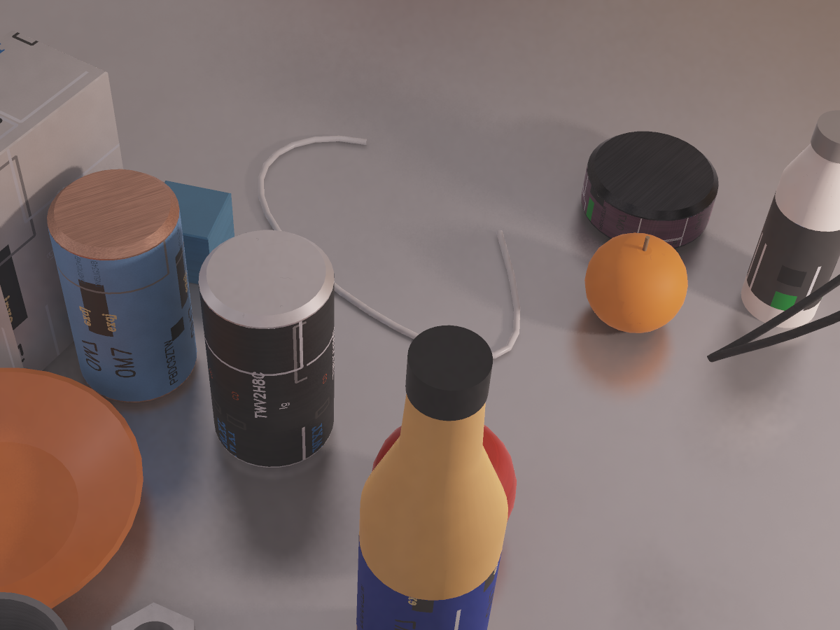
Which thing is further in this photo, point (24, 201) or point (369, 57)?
point (369, 57)

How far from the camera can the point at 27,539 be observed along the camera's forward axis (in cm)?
64.5

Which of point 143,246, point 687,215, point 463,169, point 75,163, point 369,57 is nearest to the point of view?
point 143,246

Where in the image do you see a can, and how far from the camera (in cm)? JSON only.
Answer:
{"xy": [124, 283], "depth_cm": 63.7}

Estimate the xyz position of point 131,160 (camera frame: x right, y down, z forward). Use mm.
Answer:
(-193, -103, 847)

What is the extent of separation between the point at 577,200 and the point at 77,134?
0.339 m

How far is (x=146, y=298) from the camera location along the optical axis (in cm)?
65.0

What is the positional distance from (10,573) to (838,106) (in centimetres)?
65.3

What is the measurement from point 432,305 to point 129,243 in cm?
21.4

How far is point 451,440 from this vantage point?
0.455m

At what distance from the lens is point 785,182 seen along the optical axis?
2.352ft

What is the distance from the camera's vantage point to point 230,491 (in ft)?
2.217

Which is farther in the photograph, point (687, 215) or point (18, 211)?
point (687, 215)

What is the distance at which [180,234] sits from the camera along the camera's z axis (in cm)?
65.3

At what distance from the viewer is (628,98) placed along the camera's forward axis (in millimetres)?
921

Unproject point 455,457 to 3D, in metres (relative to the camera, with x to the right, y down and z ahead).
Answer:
(0.013, 0.052, 0.463)

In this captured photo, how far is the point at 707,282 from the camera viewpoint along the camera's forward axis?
799 mm

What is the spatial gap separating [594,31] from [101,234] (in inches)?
19.14
